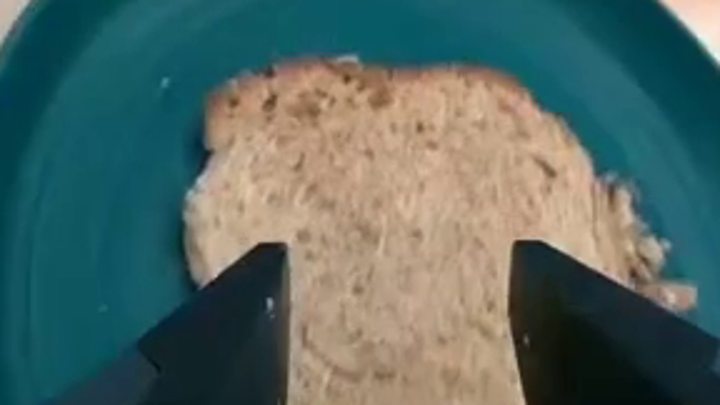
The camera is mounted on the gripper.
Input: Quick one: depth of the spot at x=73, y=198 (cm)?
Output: It's 14.4 centimetres away.
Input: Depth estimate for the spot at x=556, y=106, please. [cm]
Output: 20.9 centimetres, roughly.
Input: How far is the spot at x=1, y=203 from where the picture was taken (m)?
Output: It's 0.132 metres away.
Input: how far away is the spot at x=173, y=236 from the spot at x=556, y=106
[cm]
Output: About 10.6 centimetres.
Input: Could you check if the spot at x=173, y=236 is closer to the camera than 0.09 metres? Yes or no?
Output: No.
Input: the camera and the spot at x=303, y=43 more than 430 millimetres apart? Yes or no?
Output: No.
